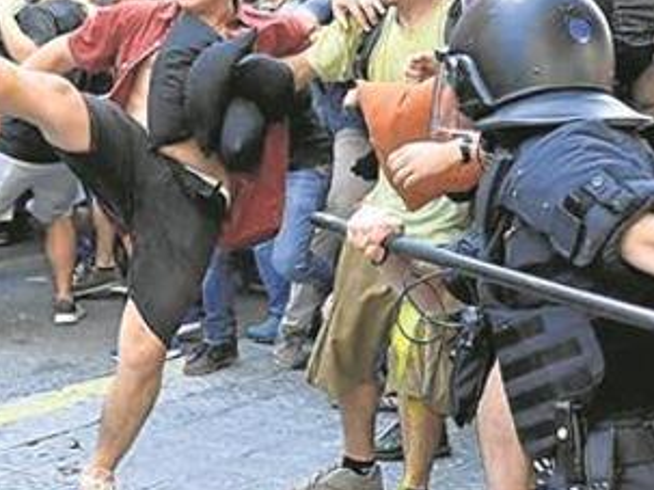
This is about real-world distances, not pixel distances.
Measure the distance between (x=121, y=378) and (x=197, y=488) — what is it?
662mm

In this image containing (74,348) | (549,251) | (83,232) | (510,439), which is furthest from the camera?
(83,232)

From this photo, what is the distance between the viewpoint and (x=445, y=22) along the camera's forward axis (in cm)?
580

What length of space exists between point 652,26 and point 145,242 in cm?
169

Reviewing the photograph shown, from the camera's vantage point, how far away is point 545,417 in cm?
345

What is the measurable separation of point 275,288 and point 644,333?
16.7ft

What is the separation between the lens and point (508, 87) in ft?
11.4

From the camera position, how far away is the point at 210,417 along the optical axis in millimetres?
7039

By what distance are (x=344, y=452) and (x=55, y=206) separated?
327 centimetres

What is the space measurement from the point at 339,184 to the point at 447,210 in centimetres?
193

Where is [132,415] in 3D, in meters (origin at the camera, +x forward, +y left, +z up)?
(5.65, 0.62, -0.54)

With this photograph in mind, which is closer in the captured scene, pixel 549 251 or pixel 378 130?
pixel 549 251

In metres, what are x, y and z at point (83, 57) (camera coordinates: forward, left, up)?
(6.49, 0.89, 0.68)

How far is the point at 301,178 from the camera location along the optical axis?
8188mm

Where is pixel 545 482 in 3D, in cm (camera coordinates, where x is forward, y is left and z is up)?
(358, -44, -48)

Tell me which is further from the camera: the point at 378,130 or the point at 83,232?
the point at 83,232

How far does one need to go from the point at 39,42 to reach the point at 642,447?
20.0 feet

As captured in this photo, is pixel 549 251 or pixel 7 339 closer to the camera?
pixel 549 251

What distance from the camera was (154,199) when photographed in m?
5.64

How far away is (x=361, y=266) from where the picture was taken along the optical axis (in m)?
5.85

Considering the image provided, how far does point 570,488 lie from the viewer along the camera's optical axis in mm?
3431

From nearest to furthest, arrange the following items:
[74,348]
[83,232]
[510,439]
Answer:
[510,439], [74,348], [83,232]

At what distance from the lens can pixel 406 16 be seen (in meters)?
5.90
